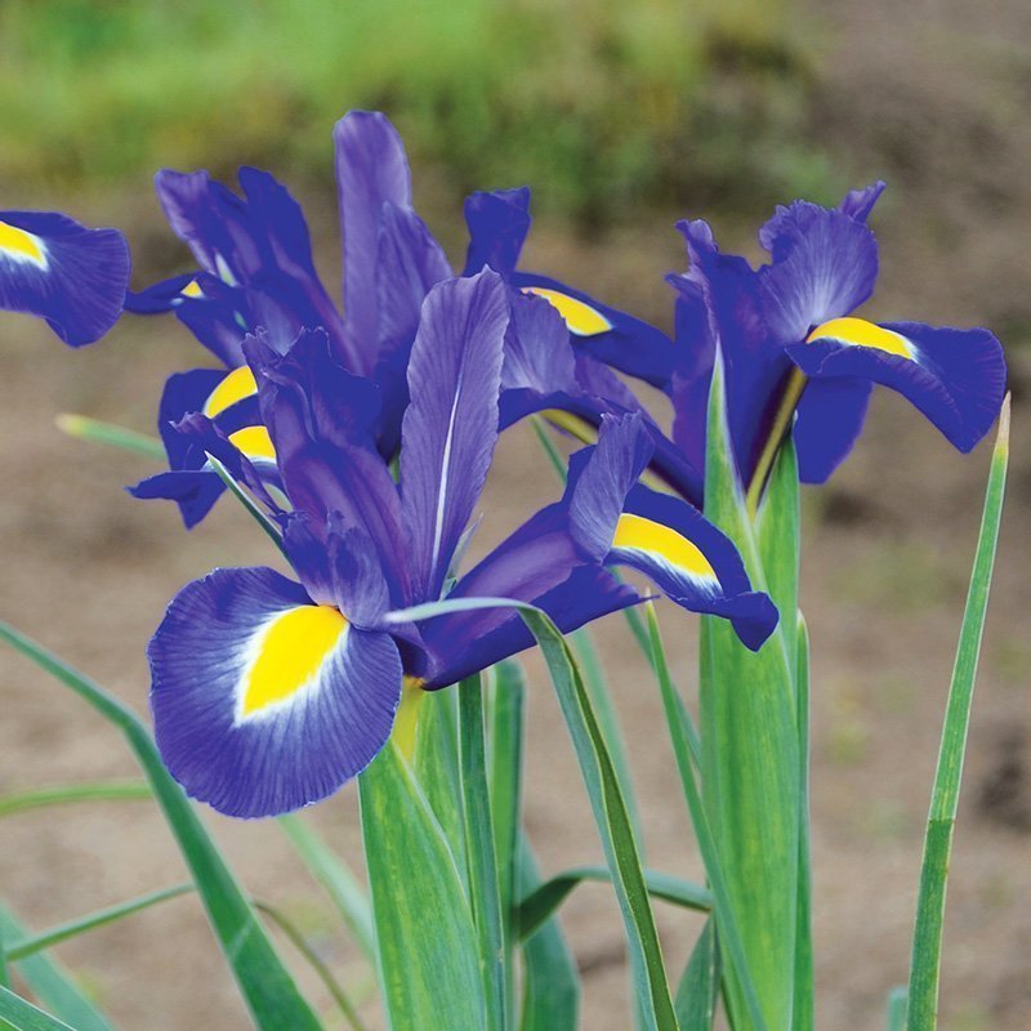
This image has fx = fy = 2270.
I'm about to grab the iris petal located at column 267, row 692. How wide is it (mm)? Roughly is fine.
Roughly 38 mm.

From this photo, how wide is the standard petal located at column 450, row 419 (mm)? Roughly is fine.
Roughly 16 mm.

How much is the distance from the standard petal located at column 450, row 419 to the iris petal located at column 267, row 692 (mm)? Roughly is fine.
Roughly 66 mm.

